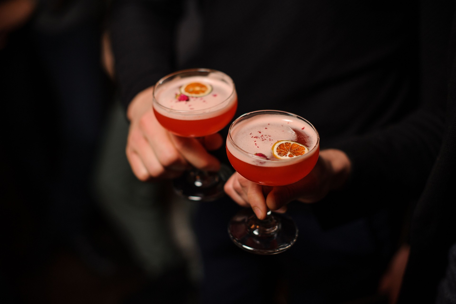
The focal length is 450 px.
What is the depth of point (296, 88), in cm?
59.2
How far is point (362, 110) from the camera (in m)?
0.592
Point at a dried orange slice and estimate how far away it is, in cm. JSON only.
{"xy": [288, 149], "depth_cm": 44.2}
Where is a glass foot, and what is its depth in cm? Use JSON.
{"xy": [262, 232], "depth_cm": 51.4}
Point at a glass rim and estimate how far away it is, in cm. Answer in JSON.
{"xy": [271, 112], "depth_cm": 49.2}
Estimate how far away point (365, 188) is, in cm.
49.7
